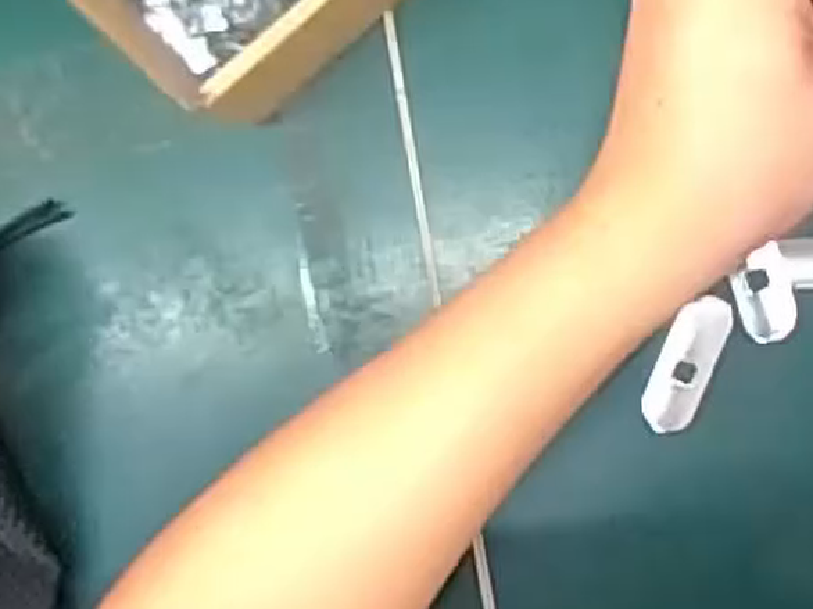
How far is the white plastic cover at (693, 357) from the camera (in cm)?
39.4
